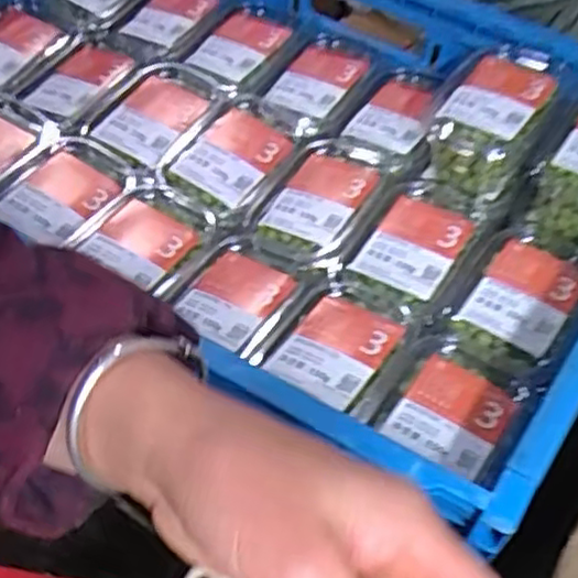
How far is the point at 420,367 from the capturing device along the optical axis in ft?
1.597

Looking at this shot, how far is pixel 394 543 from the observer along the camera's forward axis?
0.226 m

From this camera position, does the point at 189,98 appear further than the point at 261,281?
Yes

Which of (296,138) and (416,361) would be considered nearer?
(416,361)

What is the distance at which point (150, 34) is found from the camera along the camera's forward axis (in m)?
0.729

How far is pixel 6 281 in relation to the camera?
0.283m

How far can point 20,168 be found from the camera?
59.2 centimetres

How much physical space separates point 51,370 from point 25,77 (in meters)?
0.490

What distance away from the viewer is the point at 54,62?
69.9cm

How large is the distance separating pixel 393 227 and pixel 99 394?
361 mm

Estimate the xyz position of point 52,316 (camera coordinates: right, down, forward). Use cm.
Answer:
(-8.2, 1.0, 26.5)

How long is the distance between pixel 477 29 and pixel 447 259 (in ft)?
0.693

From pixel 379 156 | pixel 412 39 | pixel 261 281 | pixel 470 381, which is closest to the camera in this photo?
pixel 470 381

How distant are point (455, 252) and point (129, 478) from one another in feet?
1.185

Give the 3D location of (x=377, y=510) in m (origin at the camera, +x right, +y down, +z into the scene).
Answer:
(0.026, 0.066, 0.223)

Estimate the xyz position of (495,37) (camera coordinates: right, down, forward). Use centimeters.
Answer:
(16.3, -19.5, 64.1)

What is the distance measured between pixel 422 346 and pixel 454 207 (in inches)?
5.63

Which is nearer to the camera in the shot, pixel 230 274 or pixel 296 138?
pixel 230 274

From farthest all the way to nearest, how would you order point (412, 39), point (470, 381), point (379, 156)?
1. point (412, 39)
2. point (379, 156)
3. point (470, 381)

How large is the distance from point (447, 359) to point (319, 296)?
0.096 meters

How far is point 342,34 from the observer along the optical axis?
0.728 meters

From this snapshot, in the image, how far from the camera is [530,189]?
0.588 m

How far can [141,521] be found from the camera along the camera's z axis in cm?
72.3
